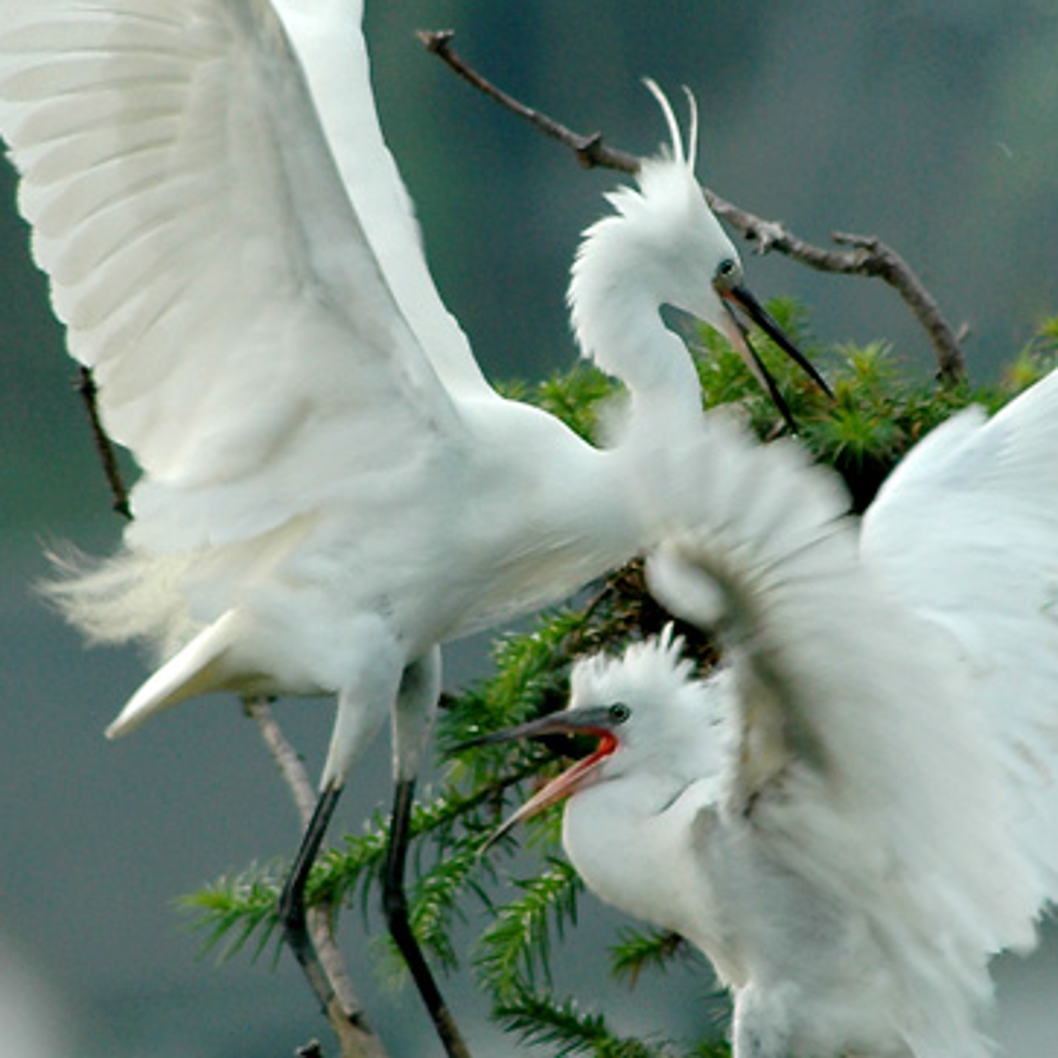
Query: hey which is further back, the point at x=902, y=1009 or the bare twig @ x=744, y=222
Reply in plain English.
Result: The bare twig @ x=744, y=222 lies farther out.
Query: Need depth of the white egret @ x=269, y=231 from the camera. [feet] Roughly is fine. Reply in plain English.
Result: Close to 5 feet.
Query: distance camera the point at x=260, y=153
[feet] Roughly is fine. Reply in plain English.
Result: 5 feet or so.
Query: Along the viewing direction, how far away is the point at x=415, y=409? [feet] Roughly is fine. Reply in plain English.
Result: 5 feet.
